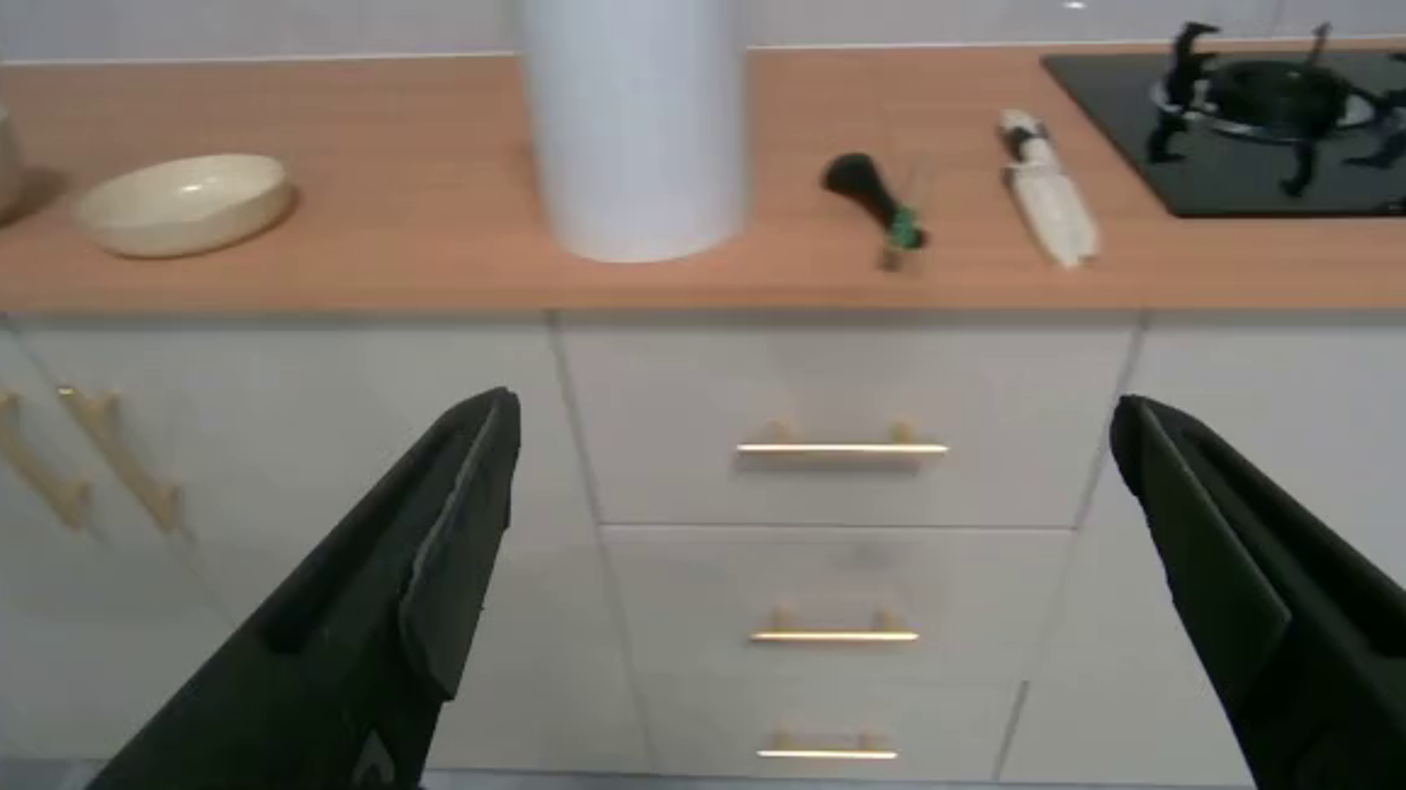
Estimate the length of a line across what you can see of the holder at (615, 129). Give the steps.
Actual size ≈ 13.9 cm
Opposite edges: (534, 133), (748, 124)
Apparent size = √((748 − 534)² + (133 − 124)²) = 214 px
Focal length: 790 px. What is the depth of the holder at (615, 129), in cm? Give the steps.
Depth = focal length × actual size / apparent size = 790 × 13.9 / 214 = 51.3 cm
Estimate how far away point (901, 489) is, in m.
0.658
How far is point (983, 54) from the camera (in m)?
0.864
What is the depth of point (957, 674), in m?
0.850
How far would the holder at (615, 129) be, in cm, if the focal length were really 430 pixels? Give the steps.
Depth = focal length × actual size / apparent size = 430 × 13.9 / 214 = 27.9 cm
